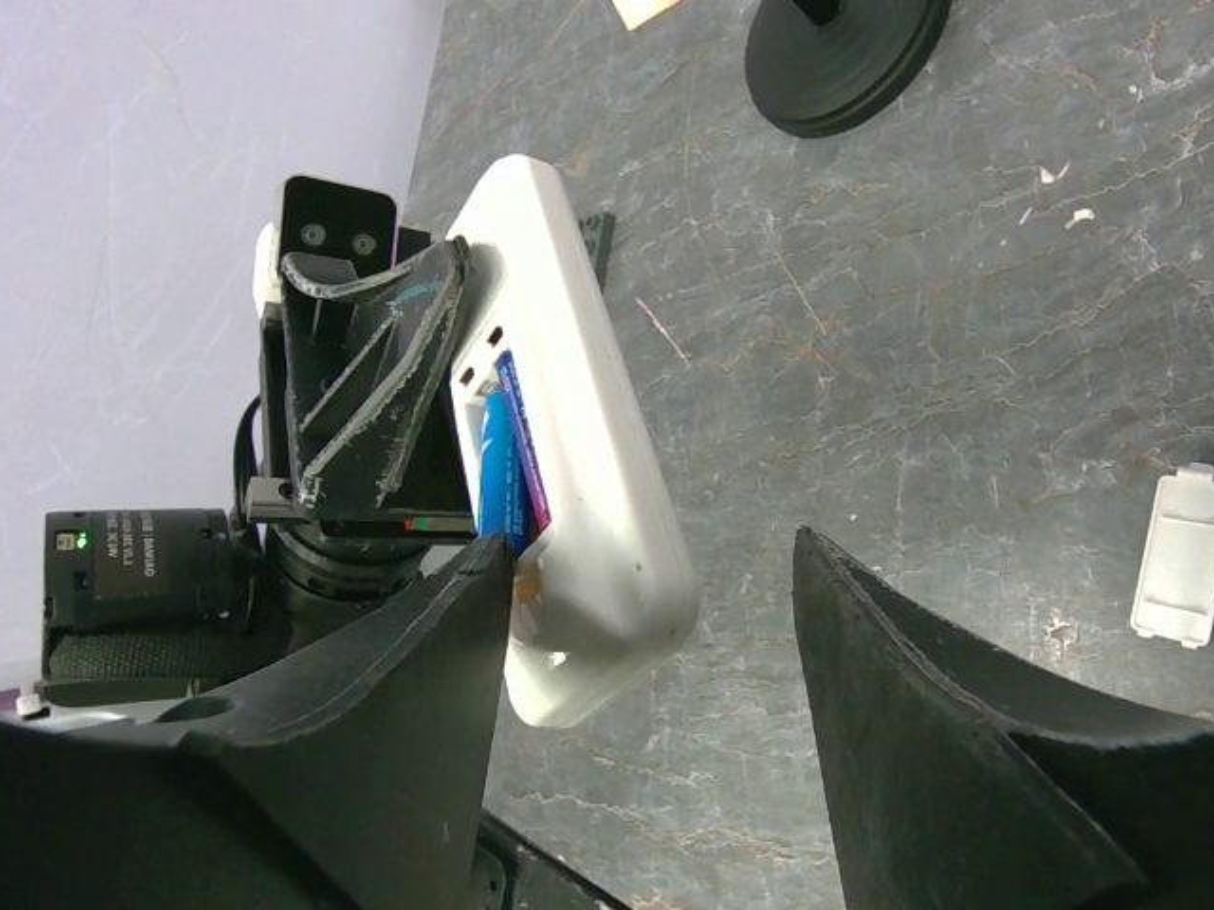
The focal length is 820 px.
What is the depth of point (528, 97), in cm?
63.5
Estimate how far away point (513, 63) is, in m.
0.664
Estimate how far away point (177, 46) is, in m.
0.681
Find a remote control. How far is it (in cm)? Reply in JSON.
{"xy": [588, 474], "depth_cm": 14.8}
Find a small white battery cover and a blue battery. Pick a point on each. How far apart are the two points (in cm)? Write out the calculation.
Small white battery cover: pixel (1182, 556), depth ≈ 27.8 cm
Blue battery: pixel (503, 465), depth ≈ 16.4 cm
Difference in the image plane ≈ 21.3 cm
Depth difference = 27.8 - 16.4 = 11.4 cm
Total distance = √(difference in the image plane² + depth difference²) = √(21.3² + 11.4²) = 24.2 cm
